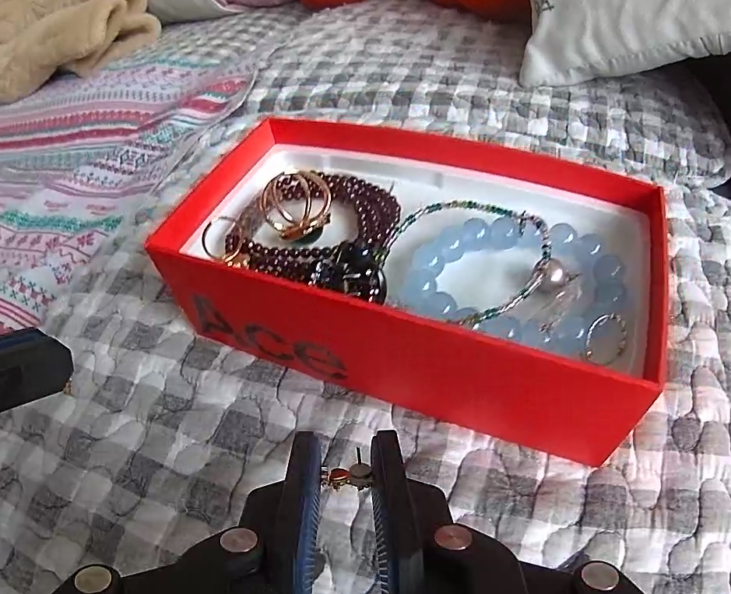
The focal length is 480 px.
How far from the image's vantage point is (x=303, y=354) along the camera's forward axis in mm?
178

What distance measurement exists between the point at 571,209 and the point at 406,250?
0.068 meters

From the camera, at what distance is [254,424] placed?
177mm

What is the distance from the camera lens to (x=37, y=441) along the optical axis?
17.5 centimetres

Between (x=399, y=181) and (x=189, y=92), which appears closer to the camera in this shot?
(x=399, y=181)

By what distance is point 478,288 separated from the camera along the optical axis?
0.161 metres

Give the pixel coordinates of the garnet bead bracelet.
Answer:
(362, 205)

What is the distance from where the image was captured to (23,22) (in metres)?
0.655

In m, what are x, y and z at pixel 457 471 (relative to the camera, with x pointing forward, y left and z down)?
(0.157, -0.032, 0.060)

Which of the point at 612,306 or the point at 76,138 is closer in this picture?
the point at 612,306

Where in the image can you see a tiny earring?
(346, 474)

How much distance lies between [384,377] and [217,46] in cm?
64.7

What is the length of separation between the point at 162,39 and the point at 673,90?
777mm

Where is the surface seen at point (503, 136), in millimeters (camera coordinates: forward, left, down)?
(293, -90, -106)

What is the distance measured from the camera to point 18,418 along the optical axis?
0.185m

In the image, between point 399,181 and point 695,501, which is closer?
point 695,501

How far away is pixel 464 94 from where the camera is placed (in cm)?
36.2

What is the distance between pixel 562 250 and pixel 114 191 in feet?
1.271

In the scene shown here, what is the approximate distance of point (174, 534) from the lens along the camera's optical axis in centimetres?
14.7
